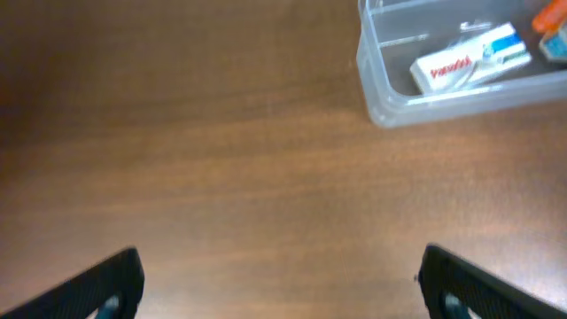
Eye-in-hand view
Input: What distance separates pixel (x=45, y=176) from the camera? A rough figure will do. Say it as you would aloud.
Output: Thirty-eight centimetres
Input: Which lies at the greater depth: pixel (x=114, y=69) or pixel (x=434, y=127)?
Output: Pixel (x=114, y=69)
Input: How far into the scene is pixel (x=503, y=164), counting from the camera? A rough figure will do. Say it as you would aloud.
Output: Thirty-three centimetres
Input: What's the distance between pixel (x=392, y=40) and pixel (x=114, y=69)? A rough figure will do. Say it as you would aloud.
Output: Thirty-nine centimetres
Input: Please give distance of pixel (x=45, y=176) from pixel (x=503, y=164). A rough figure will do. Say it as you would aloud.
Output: Fifty-eight centimetres
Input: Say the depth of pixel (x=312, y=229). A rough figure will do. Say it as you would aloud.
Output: Thirty-four centimetres
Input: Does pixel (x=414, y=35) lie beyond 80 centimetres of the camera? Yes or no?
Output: No
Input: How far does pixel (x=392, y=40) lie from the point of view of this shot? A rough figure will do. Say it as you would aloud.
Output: Thirty-eight centimetres
